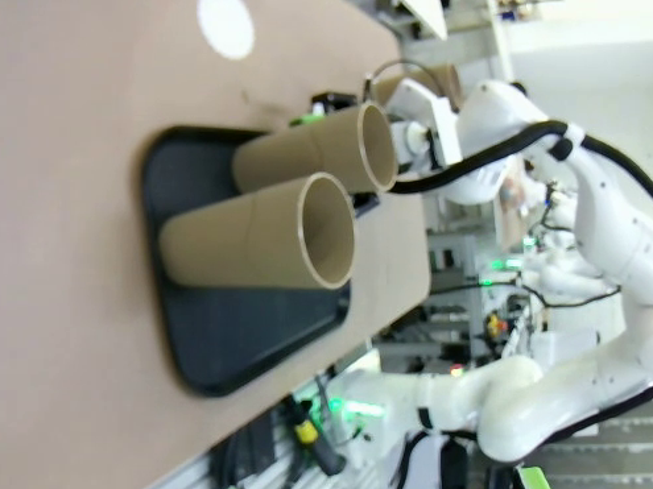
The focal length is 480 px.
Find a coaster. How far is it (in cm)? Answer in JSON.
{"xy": [227, 21], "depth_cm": 47.2}
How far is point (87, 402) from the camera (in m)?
0.334
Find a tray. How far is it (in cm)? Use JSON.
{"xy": [253, 332], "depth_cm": 52.1}
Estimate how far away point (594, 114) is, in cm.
412.3
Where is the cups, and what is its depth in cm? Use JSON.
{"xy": [259, 232], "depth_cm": 33.4}
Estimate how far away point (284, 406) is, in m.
0.799
